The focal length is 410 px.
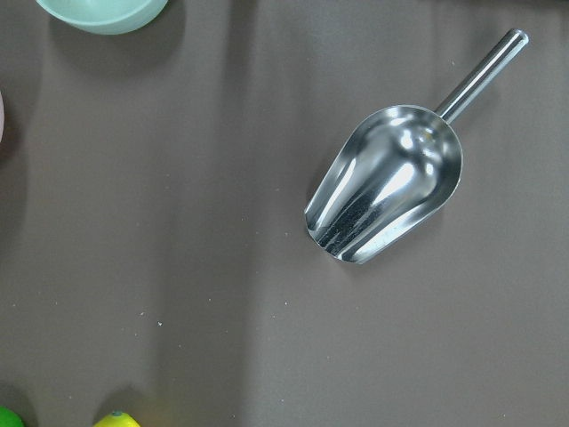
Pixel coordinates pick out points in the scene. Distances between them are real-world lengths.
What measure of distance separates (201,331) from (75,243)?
146 millimetres

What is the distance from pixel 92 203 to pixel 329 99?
246mm

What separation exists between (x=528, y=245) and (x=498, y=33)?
20.2 cm

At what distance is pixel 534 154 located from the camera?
38.0 cm

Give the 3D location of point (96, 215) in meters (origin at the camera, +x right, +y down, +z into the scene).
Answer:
(-0.180, 0.003, 0.390)

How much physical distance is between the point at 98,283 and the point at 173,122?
0.551 feet

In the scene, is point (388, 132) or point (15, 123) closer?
point (388, 132)

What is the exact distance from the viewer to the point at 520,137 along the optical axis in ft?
1.252

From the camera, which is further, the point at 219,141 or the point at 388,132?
the point at 219,141

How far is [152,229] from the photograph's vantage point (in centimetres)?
38.8

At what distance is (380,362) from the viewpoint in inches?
14.73

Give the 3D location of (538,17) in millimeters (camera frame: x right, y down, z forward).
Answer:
(240, -185, 388)

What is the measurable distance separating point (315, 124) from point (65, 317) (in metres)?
0.297

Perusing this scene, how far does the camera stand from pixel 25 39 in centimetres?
40.3

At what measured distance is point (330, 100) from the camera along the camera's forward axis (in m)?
0.390

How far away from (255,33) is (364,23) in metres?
0.105

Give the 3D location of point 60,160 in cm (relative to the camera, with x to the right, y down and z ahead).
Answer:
(-21.6, -5.0, 39.5)

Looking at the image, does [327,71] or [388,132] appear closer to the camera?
[388,132]

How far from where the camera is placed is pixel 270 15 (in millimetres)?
397

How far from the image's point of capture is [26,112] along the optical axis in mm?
399

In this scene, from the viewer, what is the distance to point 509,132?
0.382 metres
